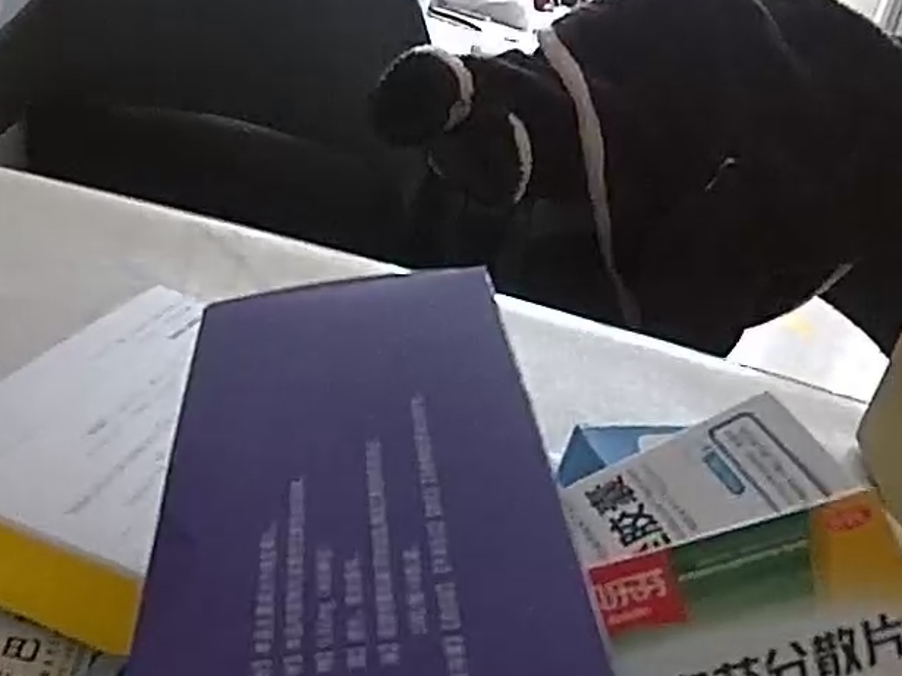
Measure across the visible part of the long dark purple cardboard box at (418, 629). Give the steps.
True size ~ 5.4 cm
Opposite edges: (138, 629), (599, 629)
Size in pixels = 599 - 138 = 461 px
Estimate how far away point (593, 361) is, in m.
0.51
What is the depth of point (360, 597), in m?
0.13
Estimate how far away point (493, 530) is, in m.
0.14
